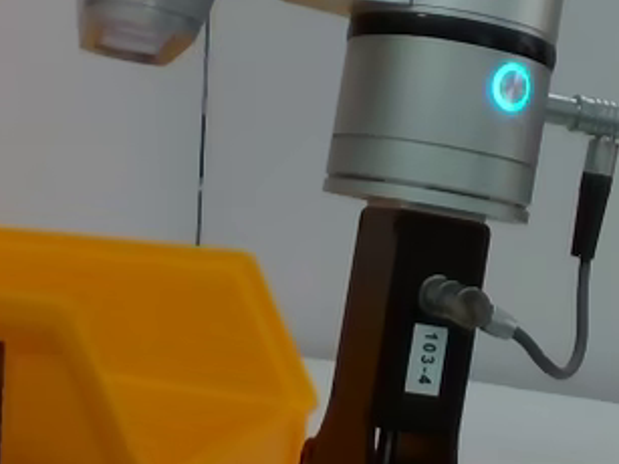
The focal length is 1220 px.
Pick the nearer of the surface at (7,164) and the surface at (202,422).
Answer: surface at (202,422)
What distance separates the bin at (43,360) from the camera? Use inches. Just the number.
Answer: 16.2
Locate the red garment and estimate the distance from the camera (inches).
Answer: red garment not visible
